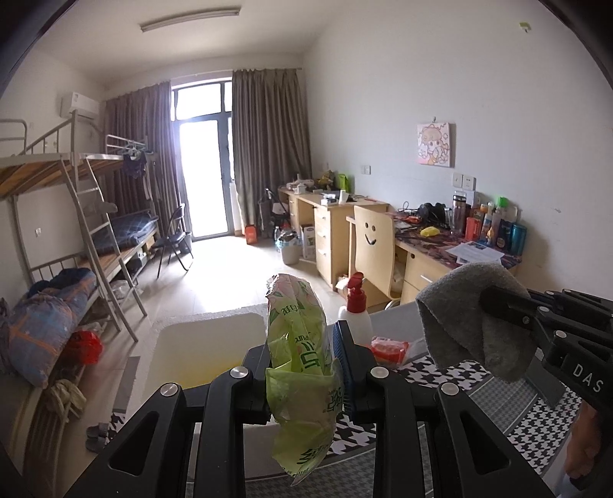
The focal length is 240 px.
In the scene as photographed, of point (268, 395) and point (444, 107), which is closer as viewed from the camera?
point (268, 395)

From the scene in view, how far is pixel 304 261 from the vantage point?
2641 millimetres

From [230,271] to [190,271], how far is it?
52.5cm

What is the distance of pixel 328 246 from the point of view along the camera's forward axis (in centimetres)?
195.1

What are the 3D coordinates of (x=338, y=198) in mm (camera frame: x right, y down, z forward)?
(251, -567, 1889)

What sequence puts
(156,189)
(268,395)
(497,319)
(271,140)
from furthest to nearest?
(271,140) > (156,189) > (497,319) > (268,395)

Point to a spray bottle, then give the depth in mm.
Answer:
(356, 307), 308 mm

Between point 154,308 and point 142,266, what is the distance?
3.260 ft

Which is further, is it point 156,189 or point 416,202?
point 156,189

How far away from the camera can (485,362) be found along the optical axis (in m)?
0.116

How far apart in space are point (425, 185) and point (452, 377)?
4.799 feet

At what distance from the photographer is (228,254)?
2958 millimetres

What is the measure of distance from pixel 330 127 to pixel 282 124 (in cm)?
98.1

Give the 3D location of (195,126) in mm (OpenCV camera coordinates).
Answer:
(-1749, -2173, 2879)

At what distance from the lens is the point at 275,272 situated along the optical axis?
246.7 centimetres

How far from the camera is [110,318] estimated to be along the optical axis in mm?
1496

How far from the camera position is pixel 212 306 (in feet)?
6.237

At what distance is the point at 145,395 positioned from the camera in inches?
6.56

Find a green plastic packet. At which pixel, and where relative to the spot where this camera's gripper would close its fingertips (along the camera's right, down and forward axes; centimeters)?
(297, 345), offset (-0.4, -0.7, -4.9)
